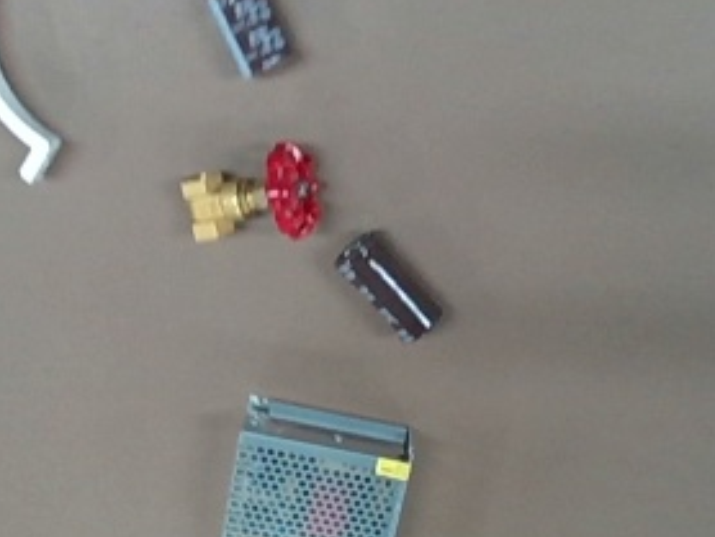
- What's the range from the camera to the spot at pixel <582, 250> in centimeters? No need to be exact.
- 57 cm or so.
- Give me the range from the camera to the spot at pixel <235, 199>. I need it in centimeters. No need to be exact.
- Close to 54 cm.
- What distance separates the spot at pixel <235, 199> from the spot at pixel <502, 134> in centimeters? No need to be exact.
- 15 cm or so.
